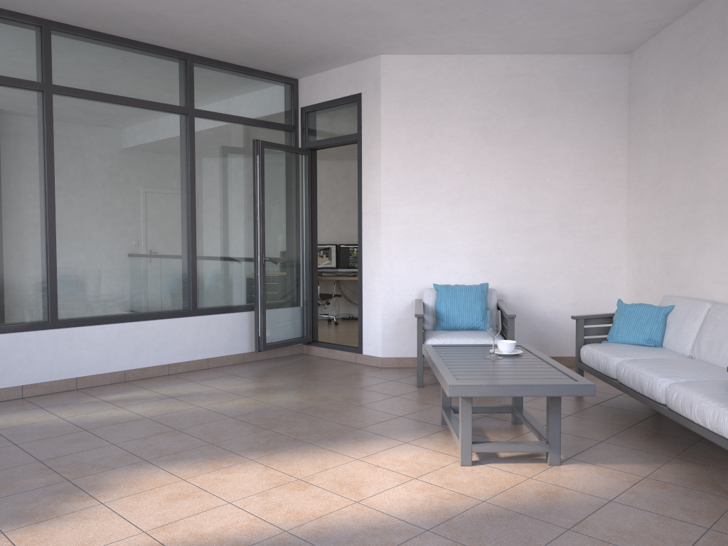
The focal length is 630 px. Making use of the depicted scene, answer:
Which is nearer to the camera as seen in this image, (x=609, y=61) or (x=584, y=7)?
(x=584, y=7)

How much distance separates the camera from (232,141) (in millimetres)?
6103

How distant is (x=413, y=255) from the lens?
5.87m

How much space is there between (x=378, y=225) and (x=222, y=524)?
3682mm

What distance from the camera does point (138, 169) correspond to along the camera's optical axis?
5.44 m

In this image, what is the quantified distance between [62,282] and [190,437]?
2058mm

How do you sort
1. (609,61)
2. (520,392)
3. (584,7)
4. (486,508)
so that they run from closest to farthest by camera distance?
(486,508), (520,392), (584,7), (609,61)

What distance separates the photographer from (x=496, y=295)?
564 centimetres

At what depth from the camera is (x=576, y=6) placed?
15.3ft

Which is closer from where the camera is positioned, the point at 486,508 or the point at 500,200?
the point at 486,508

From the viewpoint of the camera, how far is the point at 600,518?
2628 millimetres

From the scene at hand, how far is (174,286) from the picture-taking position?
5.71 metres

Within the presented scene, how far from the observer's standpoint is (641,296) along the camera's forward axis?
219 inches

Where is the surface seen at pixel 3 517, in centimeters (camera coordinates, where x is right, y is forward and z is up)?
(-152, 266, -103)

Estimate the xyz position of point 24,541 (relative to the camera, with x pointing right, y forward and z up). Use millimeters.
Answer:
(-1316, 2445, -1041)

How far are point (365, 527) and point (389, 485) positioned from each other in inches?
18.2

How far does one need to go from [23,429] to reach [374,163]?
11.7ft

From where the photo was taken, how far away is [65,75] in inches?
196

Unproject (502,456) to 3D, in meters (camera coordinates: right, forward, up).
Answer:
(0.75, 3.41, -0.99)

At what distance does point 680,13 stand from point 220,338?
4.73 meters

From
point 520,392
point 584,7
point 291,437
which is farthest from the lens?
point 584,7

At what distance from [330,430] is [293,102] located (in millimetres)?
3898

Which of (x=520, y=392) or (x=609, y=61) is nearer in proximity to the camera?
(x=520, y=392)
